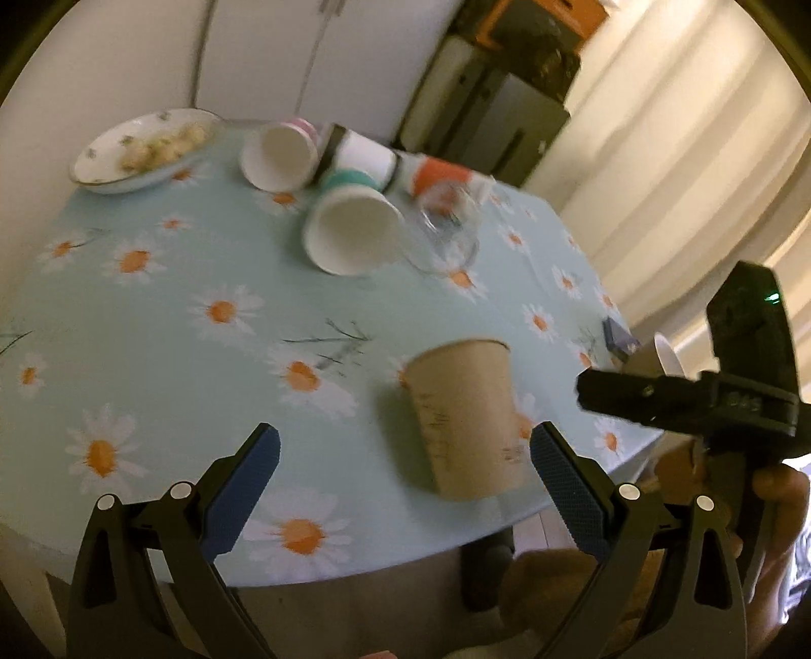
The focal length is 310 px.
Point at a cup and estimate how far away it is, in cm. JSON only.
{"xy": [460, 385], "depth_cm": 16.4}
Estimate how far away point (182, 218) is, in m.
0.21
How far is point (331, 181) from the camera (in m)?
0.24
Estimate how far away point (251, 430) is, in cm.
15.9
